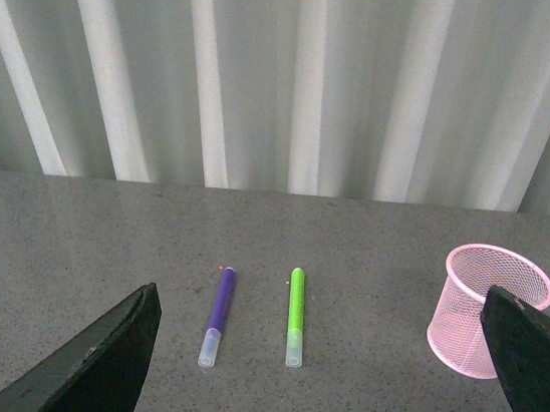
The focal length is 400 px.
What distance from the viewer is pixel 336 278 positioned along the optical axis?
493 millimetres

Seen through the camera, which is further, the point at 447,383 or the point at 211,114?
the point at 211,114

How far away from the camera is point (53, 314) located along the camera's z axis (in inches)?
16.83

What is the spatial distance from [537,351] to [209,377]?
33.5 centimetres

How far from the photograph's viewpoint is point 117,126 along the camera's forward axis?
64.3 centimetres

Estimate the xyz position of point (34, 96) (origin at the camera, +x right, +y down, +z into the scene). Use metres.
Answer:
(-0.369, -0.168, 0.621)

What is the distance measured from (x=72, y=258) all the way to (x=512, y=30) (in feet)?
2.17

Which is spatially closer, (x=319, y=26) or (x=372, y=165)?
(x=319, y=26)

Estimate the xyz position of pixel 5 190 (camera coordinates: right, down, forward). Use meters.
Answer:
(-0.446, -0.025, 0.665)

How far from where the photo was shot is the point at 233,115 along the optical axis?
62.0 cm

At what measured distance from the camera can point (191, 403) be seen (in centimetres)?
34.2

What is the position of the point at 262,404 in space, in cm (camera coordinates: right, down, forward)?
(-1.1, 17.3, 34.3)

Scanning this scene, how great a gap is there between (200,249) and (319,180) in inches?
9.19

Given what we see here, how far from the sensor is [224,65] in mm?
572

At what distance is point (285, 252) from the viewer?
53.7 cm

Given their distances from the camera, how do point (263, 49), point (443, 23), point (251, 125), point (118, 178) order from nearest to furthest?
point (443, 23)
point (263, 49)
point (251, 125)
point (118, 178)

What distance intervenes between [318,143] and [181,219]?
23.7 centimetres

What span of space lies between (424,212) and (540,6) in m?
0.32

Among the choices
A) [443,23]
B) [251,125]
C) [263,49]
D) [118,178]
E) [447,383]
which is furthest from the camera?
[118,178]

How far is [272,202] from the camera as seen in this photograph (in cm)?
65.5

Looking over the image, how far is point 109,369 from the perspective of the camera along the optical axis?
76mm

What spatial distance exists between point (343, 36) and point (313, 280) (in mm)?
325

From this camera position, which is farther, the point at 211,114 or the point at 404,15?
the point at 211,114
